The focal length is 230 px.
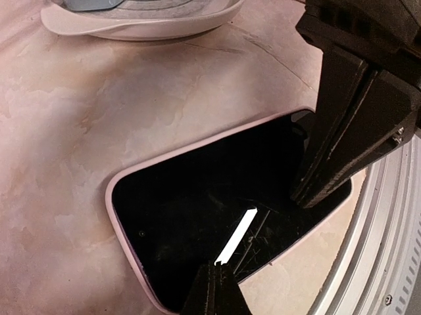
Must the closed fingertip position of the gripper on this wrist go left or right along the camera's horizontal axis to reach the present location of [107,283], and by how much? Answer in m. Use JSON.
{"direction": "left", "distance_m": 0.052}

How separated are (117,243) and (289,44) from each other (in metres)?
0.21

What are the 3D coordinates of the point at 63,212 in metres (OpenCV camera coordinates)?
(-0.075, 0.028, 0.099)

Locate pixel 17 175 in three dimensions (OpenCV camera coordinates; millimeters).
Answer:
(-106, 10, 96)

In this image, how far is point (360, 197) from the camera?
0.16 meters

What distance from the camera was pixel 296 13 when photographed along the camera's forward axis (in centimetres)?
22.3

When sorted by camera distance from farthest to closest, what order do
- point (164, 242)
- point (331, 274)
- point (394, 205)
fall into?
1. point (394, 205)
2. point (331, 274)
3. point (164, 242)

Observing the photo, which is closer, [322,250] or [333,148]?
[333,148]

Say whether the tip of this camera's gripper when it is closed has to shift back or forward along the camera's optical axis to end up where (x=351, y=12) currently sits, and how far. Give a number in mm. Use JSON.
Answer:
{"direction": "back", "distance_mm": 27}

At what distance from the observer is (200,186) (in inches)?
4.41

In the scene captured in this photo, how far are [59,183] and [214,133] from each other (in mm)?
92

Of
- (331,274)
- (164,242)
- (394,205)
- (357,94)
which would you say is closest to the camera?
(357,94)

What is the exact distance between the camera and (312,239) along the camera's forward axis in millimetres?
134

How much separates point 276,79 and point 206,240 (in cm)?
13.1

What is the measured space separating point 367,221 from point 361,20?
0.497ft

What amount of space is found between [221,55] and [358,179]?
0.479 feet

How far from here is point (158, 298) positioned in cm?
9.2

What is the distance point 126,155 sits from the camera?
11.9 centimetres

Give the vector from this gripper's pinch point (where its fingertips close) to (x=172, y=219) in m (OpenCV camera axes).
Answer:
(-0.019, -0.023, 0.008)

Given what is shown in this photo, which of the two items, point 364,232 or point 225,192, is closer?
point 225,192

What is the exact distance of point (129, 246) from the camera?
0.09 metres

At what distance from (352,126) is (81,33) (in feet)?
0.48

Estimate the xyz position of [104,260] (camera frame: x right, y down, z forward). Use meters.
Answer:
(-0.052, 0.051, 0.098)

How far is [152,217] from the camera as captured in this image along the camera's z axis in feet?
0.33

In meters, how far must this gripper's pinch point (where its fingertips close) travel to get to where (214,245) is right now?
0.01

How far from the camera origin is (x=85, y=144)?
4.46 inches

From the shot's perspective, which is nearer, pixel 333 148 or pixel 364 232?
pixel 333 148
